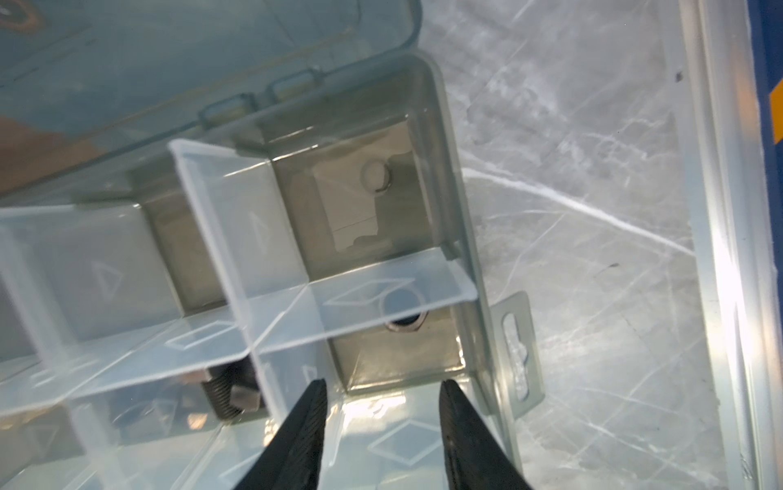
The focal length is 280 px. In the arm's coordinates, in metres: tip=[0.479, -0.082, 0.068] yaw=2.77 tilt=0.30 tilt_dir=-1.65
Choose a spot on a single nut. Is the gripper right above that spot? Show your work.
Single nut: pixel (403, 328)
Where the gripper would land: (388, 323)
Error right in the image ≈ 0.008 m
Error up in the image ≈ -0.002 m
Image right, in the arm's axes = (cos(yaw), sin(yaw)) = (cos(2.77), sin(2.77)) = (-0.932, 0.363)
Image up, in the arm's axes = (-sin(yaw), cos(yaw)) = (-0.363, -0.932)
Move = error right · image right + error up · image up = 0.008 · (-0.932, 0.363) + (-0.002) · (-0.363, -0.932) = (-0.007, 0.005) m
New position = tip + move = (0.479, -0.082) + (-0.007, 0.005) = (0.472, -0.077) m
Distance to move = √((-0.007)² + 0.005²) = 0.009 m
Lined up (within 0.02 m)? 0.009 < 0.02, so yes
